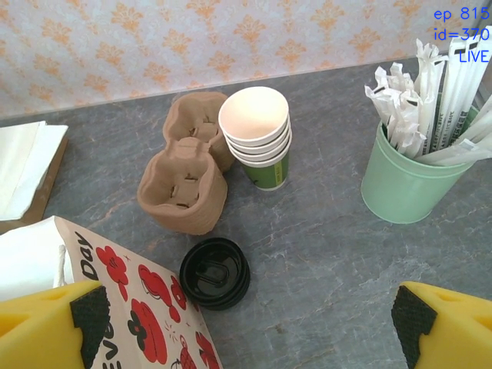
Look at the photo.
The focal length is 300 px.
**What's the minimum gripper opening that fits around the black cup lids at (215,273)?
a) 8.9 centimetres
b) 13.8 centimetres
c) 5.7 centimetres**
a)

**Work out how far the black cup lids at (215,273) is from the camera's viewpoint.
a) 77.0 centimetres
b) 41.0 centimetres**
b)

